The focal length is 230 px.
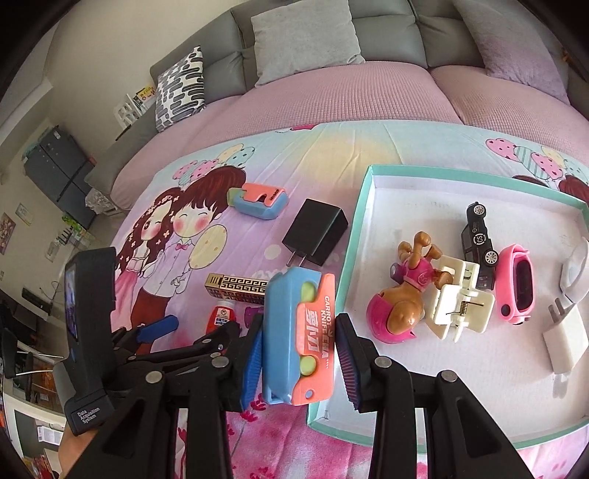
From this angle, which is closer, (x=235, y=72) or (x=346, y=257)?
(x=346, y=257)

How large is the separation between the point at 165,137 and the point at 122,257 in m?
0.794

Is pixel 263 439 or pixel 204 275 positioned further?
pixel 204 275

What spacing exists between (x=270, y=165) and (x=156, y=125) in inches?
45.61

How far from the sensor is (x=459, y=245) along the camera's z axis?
16.2 cm

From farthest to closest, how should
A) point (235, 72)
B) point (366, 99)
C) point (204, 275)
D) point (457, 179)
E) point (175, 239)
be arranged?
point (235, 72) → point (366, 99) → point (175, 239) → point (204, 275) → point (457, 179)

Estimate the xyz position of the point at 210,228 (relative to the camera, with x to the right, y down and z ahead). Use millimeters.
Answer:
(-122, -43, 293)

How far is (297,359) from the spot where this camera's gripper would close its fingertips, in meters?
0.034

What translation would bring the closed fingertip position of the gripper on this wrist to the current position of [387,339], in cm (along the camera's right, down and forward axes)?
(5.6, 1.4, 0.2)

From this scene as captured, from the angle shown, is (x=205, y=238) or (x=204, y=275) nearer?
(x=204, y=275)

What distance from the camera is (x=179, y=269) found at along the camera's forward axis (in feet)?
0.909

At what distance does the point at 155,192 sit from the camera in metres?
0.431

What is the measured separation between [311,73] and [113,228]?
9.479 ft

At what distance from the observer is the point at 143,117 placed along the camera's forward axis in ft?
3.369

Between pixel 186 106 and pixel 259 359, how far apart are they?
116.2 centimetres

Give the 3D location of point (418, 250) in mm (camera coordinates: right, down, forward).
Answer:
(80, -7, 137)

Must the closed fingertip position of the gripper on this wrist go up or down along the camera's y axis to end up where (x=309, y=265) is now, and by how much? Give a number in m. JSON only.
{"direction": "up", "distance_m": 0.031}

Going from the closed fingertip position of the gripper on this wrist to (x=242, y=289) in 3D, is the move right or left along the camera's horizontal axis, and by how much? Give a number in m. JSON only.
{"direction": "left", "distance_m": 0.051}

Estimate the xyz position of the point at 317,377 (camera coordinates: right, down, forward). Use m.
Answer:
(0.009, 0.056, 0.098)

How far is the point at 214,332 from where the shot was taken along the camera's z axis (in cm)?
16.7

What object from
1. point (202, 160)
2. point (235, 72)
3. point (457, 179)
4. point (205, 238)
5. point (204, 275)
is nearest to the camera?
point (457, 179)

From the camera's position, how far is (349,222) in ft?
0.722

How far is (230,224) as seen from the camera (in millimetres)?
280

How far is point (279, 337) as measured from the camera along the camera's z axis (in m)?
0.099

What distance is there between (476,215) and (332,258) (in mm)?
135

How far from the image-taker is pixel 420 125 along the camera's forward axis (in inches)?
10.28

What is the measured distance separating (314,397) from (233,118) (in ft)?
2.198
